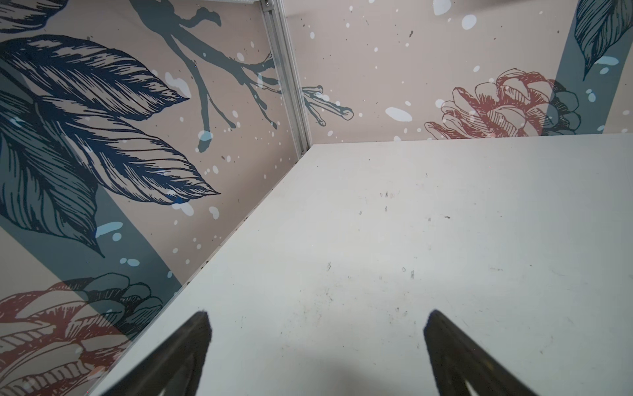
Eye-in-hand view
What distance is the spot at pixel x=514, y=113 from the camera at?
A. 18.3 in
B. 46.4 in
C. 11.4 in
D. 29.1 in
A.
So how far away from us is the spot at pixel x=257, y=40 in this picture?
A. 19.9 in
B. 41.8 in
A.
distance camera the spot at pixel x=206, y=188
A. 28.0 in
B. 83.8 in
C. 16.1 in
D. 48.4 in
C.
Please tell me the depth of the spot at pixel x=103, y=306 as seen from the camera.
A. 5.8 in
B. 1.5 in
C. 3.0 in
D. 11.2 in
D.
